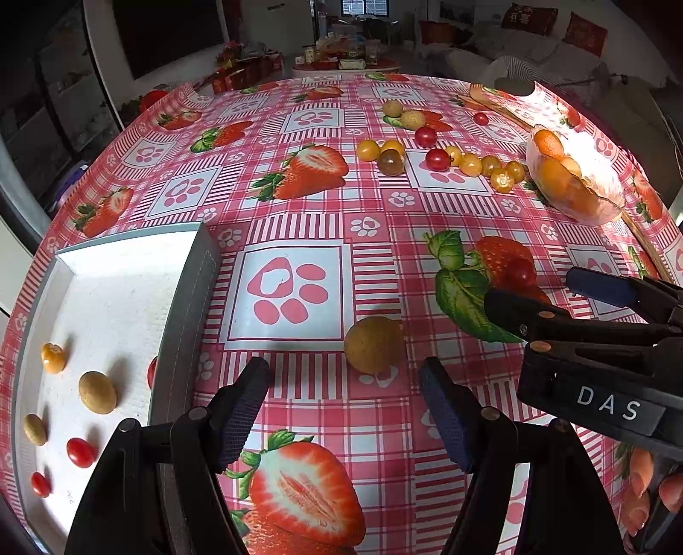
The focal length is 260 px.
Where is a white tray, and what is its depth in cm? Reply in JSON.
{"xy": [122, 299], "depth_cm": 14.7}
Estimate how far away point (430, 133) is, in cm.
21.5
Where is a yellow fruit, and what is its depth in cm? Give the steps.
Position in the image: (373, 343)
Edges: (345, 355), (402, 335)
Size in pixels = √((402 - 345)² + (355 - 335)²) = 60 px
Real size ≈ 2.7 cm
Depth = focal length · real size / size in pixels = 260 · 2.7 / 60 = 11.7 cm
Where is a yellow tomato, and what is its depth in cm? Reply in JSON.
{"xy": [368, 149], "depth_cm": 20.2}
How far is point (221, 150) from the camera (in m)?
0.251
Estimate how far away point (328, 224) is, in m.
0.175
